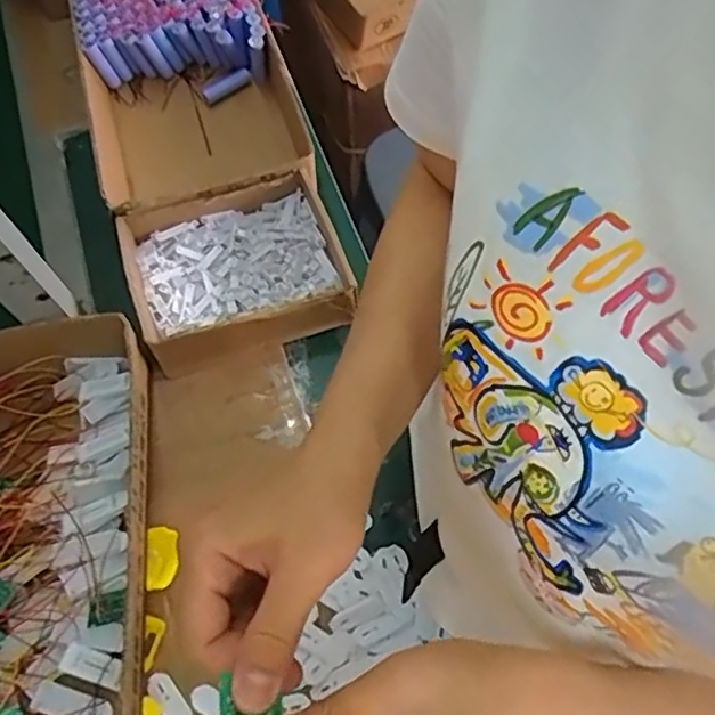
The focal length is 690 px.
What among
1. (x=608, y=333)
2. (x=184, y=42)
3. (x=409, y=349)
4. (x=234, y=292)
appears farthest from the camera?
(x=184, y=42)

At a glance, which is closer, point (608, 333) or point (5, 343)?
point (608, 333)

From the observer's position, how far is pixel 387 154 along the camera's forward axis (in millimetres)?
1104

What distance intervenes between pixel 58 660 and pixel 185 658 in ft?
0.347

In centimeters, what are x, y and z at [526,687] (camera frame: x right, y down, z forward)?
(6.7, 13.1, 27.7)

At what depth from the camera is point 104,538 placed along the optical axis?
568 millimetres

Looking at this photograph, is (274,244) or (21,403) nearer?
(21,403)

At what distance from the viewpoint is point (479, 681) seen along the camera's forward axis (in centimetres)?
27.6

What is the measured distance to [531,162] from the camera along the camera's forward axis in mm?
239

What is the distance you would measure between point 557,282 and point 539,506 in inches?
3.57

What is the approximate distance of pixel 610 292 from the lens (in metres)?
0.234

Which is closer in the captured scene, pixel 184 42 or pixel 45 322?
pixel 45 322

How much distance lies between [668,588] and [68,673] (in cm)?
45.7

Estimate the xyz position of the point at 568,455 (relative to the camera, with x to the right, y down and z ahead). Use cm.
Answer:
(7.7, 3.6, 25.0)

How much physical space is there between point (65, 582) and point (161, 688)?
4.74 inches

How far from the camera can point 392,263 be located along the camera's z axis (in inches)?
15.85

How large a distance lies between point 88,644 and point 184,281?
0.354 m

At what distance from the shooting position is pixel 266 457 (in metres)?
0.675

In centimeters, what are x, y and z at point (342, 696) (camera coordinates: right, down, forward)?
(-0.6, 13.4, 27.8)

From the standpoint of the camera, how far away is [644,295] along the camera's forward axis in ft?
0.746

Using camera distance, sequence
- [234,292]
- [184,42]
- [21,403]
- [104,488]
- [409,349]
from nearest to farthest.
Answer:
[409,349] < [104,488] < [21,403] < [234,292] < [184,42]

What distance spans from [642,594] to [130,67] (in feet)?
2.681

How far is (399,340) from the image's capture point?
0.377 meters
